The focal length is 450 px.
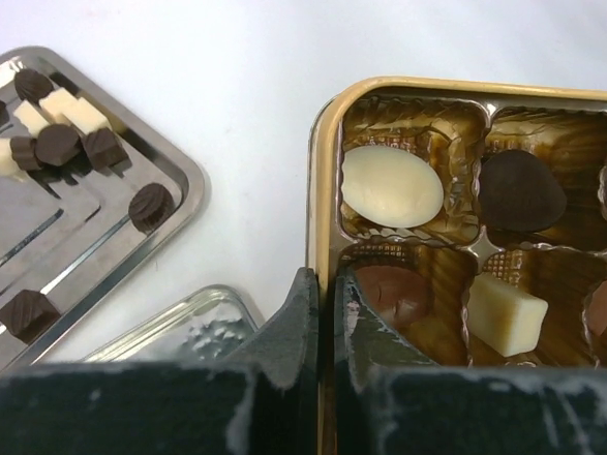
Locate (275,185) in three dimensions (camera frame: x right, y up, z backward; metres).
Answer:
(-0.020, 0.032, -0.340)

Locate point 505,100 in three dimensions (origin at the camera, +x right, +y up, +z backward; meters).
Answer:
(0.066, 0.042, -0.142)

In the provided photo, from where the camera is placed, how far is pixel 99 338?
301 mm

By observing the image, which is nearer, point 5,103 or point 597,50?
point 597,50

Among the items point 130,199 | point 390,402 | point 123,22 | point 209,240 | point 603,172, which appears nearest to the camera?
point 390,402

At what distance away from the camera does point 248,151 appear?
0.356 metres

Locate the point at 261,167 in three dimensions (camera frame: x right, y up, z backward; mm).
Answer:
(-32, 47, -348)

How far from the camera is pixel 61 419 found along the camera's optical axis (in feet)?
0.107

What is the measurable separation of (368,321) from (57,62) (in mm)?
421

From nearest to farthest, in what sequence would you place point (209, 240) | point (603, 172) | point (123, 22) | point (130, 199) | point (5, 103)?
point (603, 172), point (209, 240), point (130, 199), point (5, 103), point (123, 22)

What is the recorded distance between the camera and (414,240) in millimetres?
162

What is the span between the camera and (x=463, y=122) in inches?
6.08

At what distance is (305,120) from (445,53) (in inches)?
5.54

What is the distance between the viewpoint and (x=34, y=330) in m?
0.302

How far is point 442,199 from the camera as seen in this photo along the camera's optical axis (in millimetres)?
156

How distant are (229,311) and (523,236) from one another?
0.193 m

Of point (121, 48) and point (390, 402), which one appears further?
point (121, 48)

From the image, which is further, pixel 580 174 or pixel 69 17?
pixel 69 17

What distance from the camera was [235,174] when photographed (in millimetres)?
348

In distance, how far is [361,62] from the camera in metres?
0.387

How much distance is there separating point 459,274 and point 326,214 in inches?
2.88

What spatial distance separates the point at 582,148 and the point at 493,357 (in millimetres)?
88

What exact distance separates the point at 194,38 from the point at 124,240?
20.7 cm
